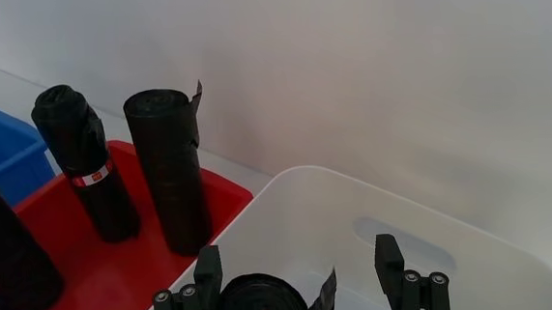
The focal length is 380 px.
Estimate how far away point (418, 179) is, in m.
0.351
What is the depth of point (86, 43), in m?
0.480
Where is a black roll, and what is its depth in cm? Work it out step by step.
Position in the image: (71, 127)
Endpoints: (67, 176), (108, 153)
Span in the image = sqrt((108 - 67)^2 + (176 - 153)^2) = 47 px
Actual span: about 3.8 cm
Distance = focal length * actual span / span in the image = 380 * 3.8 / 47 = 30.7 cm
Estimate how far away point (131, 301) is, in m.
0.327
